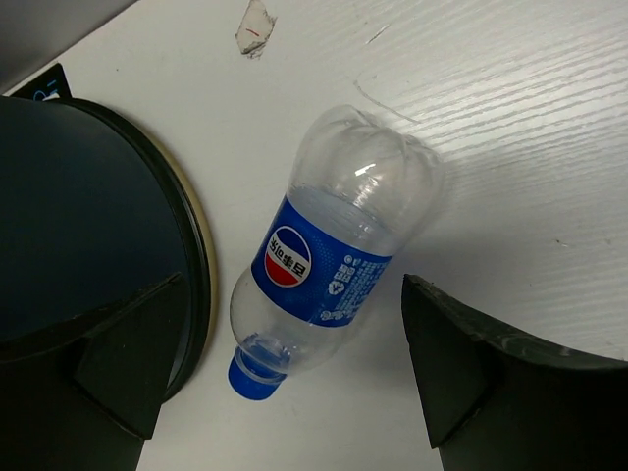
Tell me the distance between the spot at pixel <537, 451> and the blue-labelled plastic bottle at <329, 250>. I need it in inches.
=> 3.8 inches
Please tell me the depth of the small paper scrap at <255, 25> as seen from the camera. I need it in inches.
=> 8.1 inches
Pick the nearer of the blue-labelled plastic bottle at <329, 250> and the spot at pixel <283, 91>.
=> The blue-labelled plastic bottle at <329, 250>
How far from the camera would you say the bin at <78, 196> is? I need it in inches.
=> 7.0 inches
Can you tell how far the spot at pixel <370, 18> is from the camera? I need it in inches.
=> 7.2 inches
Can you tell me which is farther away, the spot at pixel <537, 451> or the spot at pixel <546, 236>?
=> The spot at pixel <546, 236>
How much distance separates the camera from the spot at pixel <92, 154>? I need it in inches.
=> 7.8 inches
Tell me the distance from the viewpoint to the spot at pixel <595, 63>. I need it in inches.
=> 6.0 inches
